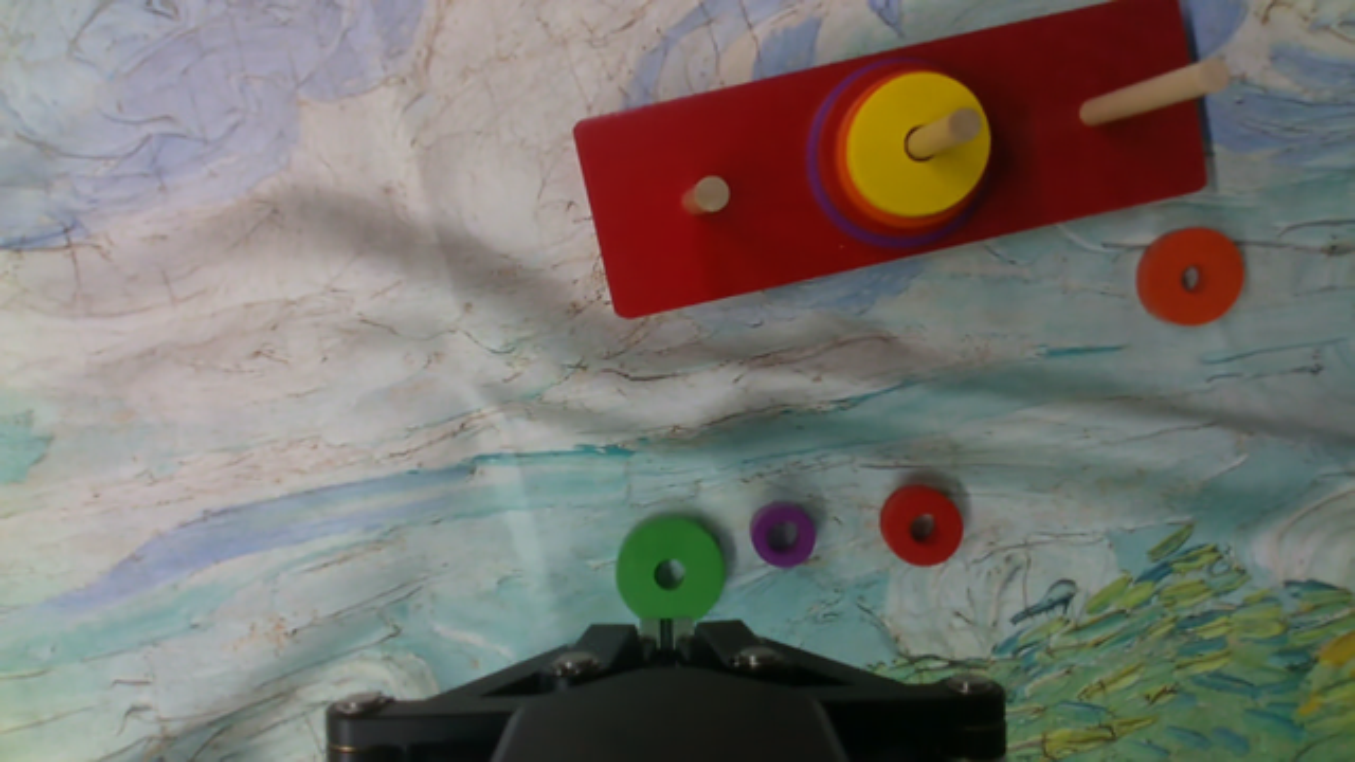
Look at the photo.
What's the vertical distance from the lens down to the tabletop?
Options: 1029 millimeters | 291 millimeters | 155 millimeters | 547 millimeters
291 millimeters
